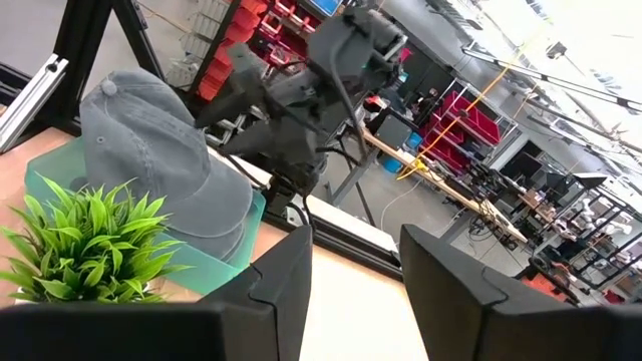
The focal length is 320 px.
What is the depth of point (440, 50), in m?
4.995
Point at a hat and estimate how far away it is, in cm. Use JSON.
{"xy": [145, 146], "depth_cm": 34.5}
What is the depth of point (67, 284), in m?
0.227
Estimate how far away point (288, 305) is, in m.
0.069
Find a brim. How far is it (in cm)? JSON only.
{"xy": [208, 215], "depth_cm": 40.3}
